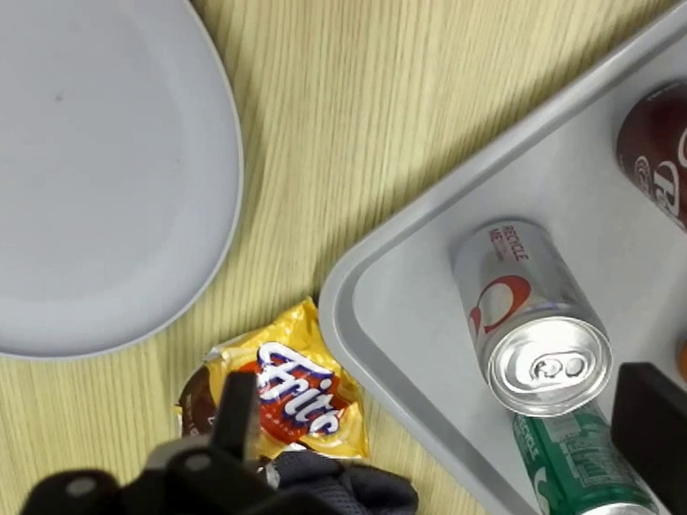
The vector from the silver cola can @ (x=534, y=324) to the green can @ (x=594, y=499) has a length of nine centimetres.
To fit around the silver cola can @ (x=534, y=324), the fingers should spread five centimetres.
